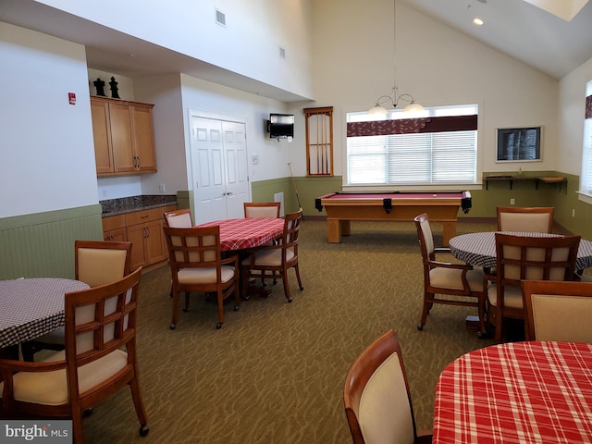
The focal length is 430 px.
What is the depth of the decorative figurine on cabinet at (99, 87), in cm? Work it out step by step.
Edge pixels: (98, 77), (99, 95)
Actual size ~ 23.9 cm
Apparent size = sqrt((99 - 98)**2 + (95 - 77)**2) = 18 px
Distance = focal length * actual size / apparent size = 430 * 23.9 / 18 = 570.9 cm
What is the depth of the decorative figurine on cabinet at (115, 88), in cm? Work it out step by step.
Edge pixels: (112, 76), (115, 98)
Actual size ~ 30.8 cm
Apparent size = sqrt((115 - 112)**2 + (98 - 76)**2) = 22 px
Distance = focal length * actual size / apparent size = 430 * 30.8 / 22 = 602.0 cm
